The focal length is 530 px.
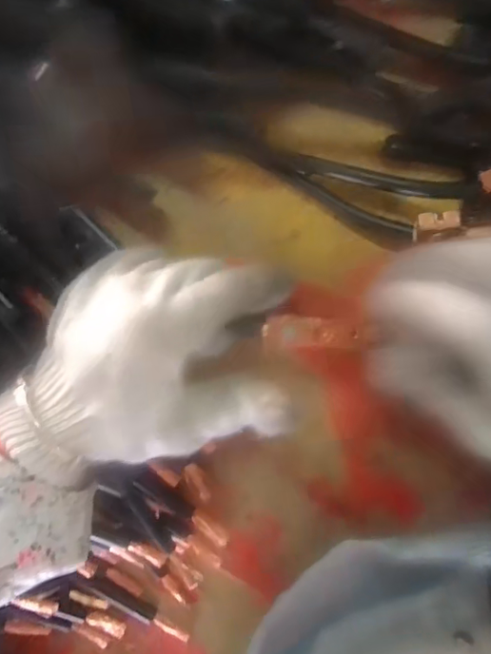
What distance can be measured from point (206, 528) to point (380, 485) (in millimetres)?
104

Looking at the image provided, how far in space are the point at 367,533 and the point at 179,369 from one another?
0.526 ft

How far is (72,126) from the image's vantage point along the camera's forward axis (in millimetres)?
292

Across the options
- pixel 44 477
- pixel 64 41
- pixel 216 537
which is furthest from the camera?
pixel 216 537

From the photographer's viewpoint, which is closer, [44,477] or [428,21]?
[44,477]

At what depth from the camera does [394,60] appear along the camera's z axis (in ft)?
0.899

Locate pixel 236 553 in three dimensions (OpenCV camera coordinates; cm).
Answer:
(-0.4, 13.4, 31.9)

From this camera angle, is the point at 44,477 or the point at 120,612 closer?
the point at 44,477

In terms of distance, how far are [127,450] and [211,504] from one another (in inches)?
3.79

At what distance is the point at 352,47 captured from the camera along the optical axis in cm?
27.4

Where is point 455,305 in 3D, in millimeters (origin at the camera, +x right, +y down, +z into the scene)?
(84, -9, 203)

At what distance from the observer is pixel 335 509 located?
0.312m

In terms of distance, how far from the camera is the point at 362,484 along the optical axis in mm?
310

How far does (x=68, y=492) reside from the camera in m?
0.248

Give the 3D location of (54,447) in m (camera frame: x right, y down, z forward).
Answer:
(-0.082, 0.052, 0.240)

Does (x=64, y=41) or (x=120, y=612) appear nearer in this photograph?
(x=64, y=41)

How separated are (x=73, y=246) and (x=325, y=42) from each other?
17.4 centimetres

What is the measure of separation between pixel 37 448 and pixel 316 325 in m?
0.139

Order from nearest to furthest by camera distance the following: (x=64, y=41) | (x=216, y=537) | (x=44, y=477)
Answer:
(x=44, y=477), (x=64, y=41), (x=216, y=537)

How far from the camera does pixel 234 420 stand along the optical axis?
242mm

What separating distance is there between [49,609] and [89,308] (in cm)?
18.6

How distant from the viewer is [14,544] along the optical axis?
23.4 cm

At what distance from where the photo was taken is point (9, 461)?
237 millimetres
